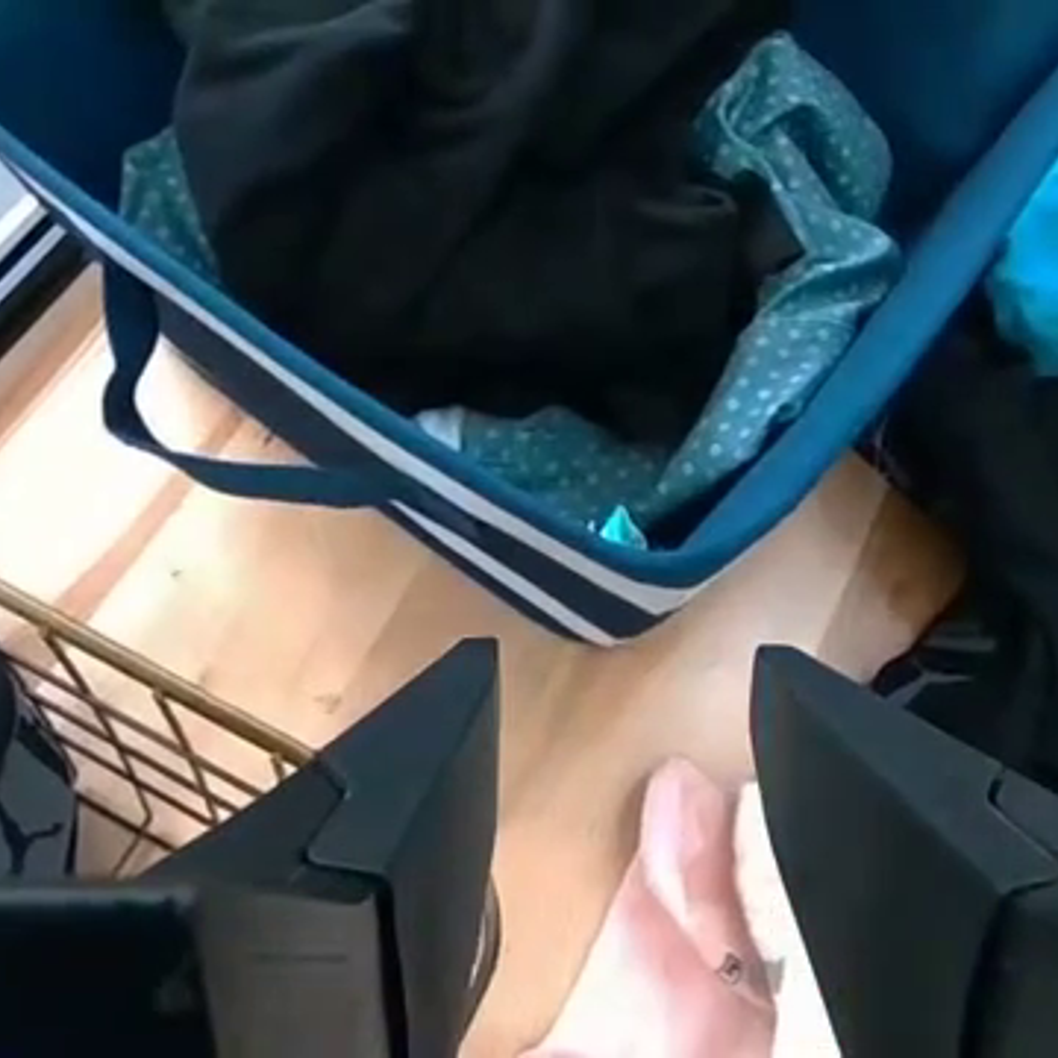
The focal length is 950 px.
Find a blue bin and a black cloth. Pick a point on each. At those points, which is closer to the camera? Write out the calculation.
Blue bin: pixel (977, 74), depth: about 34.5 cm
Black cloth: pixel (471, 230), depth: about 29.0 cm
Compare the depths: 29.0 < 34.5
Closer to the camera: black cloth
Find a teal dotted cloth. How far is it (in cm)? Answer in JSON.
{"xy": [786, 130], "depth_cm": 33.5}
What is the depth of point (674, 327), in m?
0.297
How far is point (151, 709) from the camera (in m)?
0.315
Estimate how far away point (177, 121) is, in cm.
25.7
